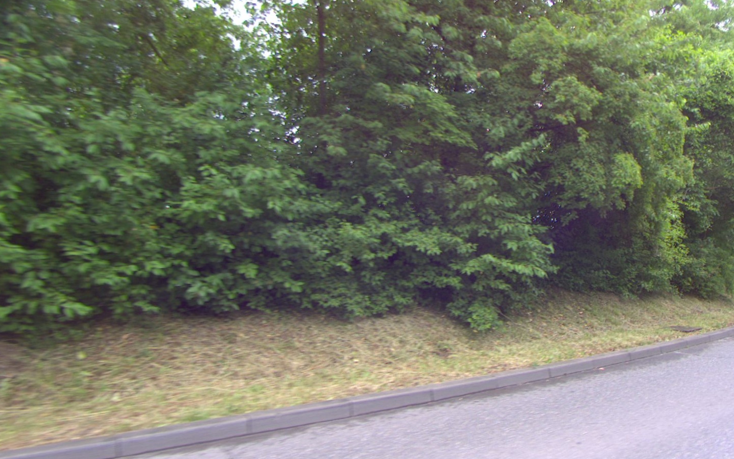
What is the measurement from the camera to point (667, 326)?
9660 mm

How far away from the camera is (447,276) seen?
318 inches

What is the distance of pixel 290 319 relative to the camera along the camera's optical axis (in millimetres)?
7136

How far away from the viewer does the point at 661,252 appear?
480 inches

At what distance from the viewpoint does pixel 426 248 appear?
8.88m

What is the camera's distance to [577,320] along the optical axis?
9.68m

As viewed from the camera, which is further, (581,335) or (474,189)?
(474,189)

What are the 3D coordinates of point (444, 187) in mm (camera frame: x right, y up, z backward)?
(1235, 632, -8025)

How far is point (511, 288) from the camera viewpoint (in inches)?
359

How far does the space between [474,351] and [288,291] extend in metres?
2.82

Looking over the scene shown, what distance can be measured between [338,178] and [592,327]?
5401 mm

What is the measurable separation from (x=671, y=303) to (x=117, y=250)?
1276 cm

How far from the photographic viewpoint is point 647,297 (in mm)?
12438

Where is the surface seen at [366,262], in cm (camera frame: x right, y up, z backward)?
(-1, -50, -775)

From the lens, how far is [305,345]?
21.9 feet

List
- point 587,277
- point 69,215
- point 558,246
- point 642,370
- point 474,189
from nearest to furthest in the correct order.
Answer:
point 69,215
point 642,370
point 474,189
point 587,277
point 558,246

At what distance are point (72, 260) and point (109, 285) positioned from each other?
655 mm

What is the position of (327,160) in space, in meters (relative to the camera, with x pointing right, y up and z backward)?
(-0.66, 1.13, -8.77)

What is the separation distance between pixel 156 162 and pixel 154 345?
2171 mm

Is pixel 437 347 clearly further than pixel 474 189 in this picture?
No

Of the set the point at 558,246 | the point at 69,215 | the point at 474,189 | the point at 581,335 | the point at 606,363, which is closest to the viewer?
the point at 69,215

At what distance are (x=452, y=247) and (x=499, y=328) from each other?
5.01 ft

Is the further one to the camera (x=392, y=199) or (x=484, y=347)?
(x=392, y=199)
